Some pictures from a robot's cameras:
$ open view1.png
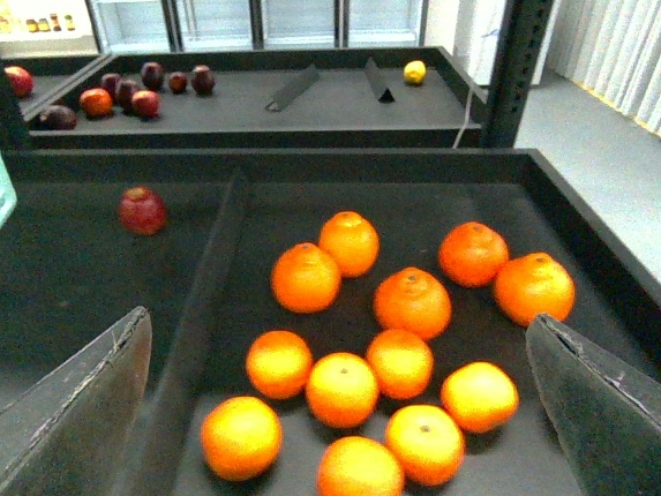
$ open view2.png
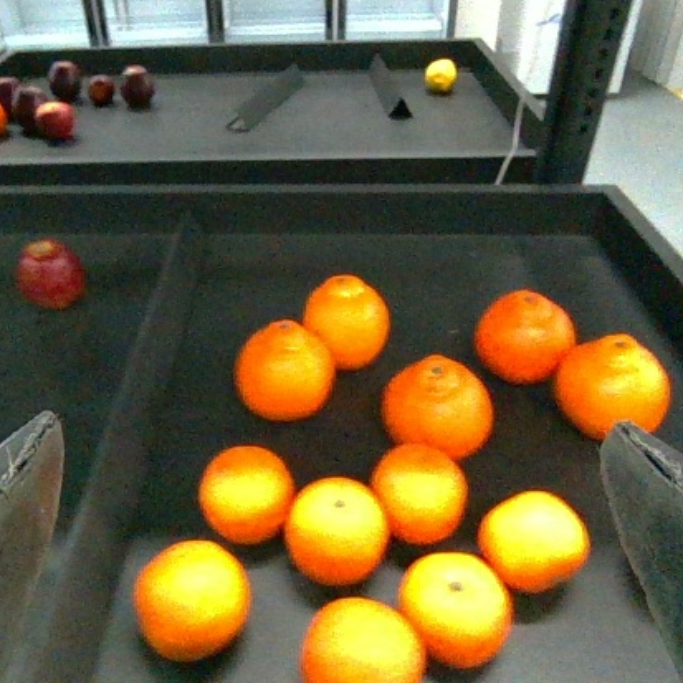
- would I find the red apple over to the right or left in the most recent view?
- left
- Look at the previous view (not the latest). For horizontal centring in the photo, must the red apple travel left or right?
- right
